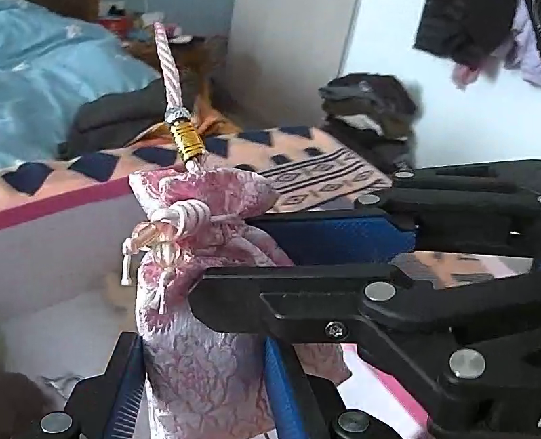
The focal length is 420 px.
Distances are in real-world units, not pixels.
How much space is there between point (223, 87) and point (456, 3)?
1.60 meters

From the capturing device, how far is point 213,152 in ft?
1.73

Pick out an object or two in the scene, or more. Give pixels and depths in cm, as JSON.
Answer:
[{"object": "pink brocade drawstring pouch", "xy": [198, 357], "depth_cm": 10.5}]

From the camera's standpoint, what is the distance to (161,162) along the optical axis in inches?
18.67

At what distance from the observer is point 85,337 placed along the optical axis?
26.6 centimetres

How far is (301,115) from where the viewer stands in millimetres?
2058

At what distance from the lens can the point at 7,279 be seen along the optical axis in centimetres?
24.1

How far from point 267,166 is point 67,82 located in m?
0.71

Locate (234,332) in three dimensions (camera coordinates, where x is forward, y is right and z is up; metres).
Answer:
(0.104, -0.009, -0.029)

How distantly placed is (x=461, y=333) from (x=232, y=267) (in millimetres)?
58

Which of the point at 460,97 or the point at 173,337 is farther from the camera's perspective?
the point at 460,97

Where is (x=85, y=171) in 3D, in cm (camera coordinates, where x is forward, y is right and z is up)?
(43.3, -20.4, 5.6)

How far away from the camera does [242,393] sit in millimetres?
109

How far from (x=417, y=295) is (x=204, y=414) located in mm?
65

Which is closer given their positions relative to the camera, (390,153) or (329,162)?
(329,162)

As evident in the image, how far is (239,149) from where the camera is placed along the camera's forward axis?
21.53 inches

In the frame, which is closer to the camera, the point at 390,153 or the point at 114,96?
the point at 114,96

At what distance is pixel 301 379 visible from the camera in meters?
0.09
